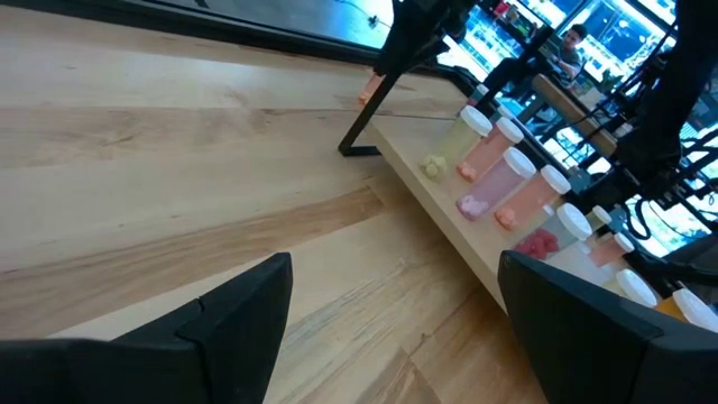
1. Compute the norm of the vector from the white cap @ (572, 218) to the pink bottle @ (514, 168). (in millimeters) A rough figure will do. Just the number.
51
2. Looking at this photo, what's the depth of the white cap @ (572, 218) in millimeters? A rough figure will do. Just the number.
248
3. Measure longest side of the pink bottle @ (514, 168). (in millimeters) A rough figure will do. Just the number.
63
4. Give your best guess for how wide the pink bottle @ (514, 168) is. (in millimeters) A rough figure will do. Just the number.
21
